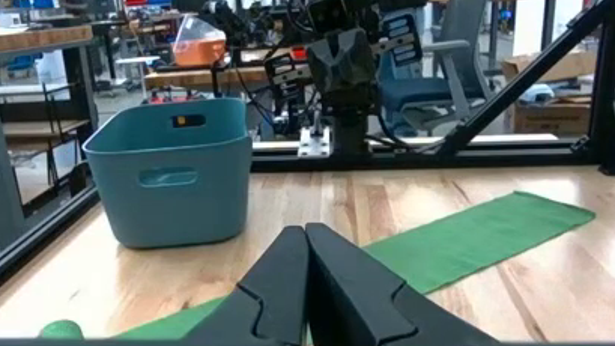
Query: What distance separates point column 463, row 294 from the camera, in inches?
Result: Somewhere near 17.5 in.
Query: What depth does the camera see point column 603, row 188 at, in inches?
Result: 26.1 in or so.
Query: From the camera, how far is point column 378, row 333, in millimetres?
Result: Point column 378, row 333 sits about 62 mm away.
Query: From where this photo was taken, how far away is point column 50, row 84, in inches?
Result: 73.0 in.
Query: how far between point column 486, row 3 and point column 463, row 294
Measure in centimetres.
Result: The distance is about 237.7 cm.
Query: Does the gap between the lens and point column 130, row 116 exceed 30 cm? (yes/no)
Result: Yes
